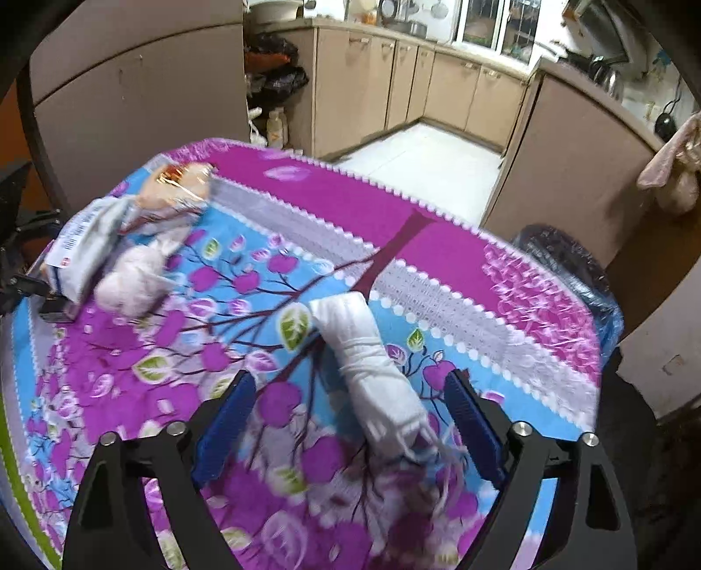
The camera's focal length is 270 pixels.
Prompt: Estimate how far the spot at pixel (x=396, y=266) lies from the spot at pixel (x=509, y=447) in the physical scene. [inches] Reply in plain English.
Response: Straight line: 5.4 in.

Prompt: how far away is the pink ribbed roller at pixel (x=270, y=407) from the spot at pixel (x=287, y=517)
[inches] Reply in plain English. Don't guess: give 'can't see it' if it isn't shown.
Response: can't see it

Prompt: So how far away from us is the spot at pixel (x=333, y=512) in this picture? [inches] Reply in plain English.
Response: I'd say 3.7 in.

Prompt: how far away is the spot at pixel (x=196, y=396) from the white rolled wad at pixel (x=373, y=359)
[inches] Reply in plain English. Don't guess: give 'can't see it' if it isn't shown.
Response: I'd say 3.8 in.

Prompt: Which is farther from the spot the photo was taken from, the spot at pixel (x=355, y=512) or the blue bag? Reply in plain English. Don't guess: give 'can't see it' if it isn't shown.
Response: It would be the blue bag.

